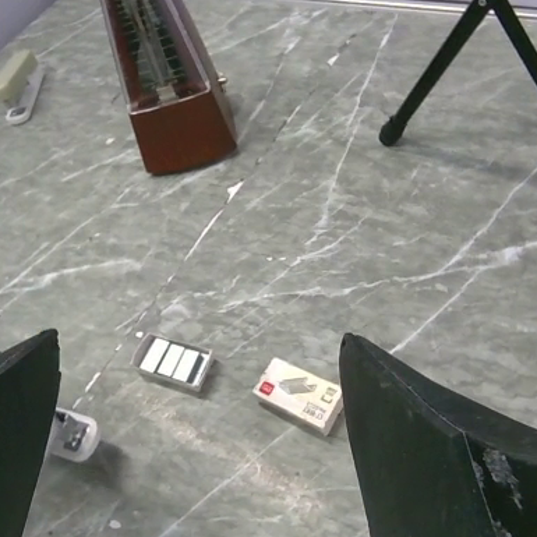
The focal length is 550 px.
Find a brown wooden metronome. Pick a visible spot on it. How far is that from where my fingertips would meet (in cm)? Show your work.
Where the fingertips would meet: pixel (196, 346), depth ≈ 14.9 cm
Brown wooden metronome: pixel (180, 110), depth ≈ 49.2 cm
Forward = object depth − fingertip depth = 49.2 − 14.9 = 34.3 cm
Right of the fingertips ≈ -2.7 cm
Down from the fingertips ≈ -16.9 cm
Straight-line distance = √(forward² + right² + down²) = √(34.3² + (-2.7)² + (-16.9)²) = 38.3 cm
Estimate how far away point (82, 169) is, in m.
0.58
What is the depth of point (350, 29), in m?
0.60
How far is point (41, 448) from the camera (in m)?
0.13
